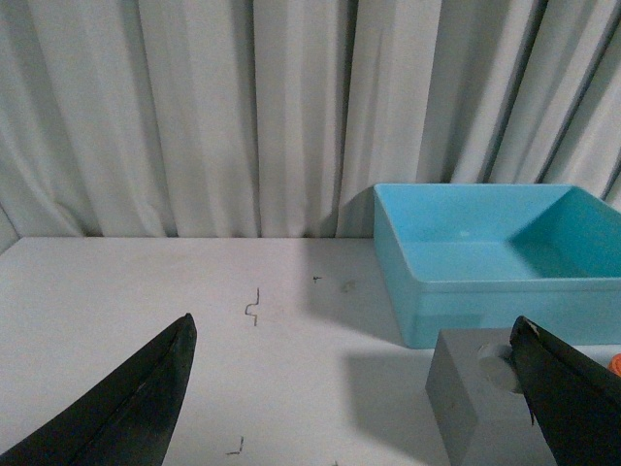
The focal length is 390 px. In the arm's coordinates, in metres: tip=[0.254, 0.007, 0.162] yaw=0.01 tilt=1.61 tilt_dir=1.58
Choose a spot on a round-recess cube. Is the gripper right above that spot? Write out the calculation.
Round-recess cube: at (475, 408)
Going straight down, the gripper lands: below the image
Error right in the image ≈ 0.118 m
Error up in the image ≈ 0.110 m
Image right, in the arm's axes = (cos(yaw), sin(yaw)) = (cos(0.01), sin(0.01)) = (1.000, 0.010)
Image up, in the arm's axes = (-sin(yaw), cos(yaw)) = (-0.010, 1.000)
Move = error right · image right + error up · image up = 0.118 · (1.000, 0.010) + 0.110 · (-0.010, 1.000) = (0.117, 0.111) m
Goal = tip + move = (0.254, 0.007) + (0.117, 0.111) = (0.371, 0.118) m
Length of the move = √(0.117² + 0.111²) = 0.161 m
Lined up (within 0.02 m)? 0.161 ≥ 0.02, so no
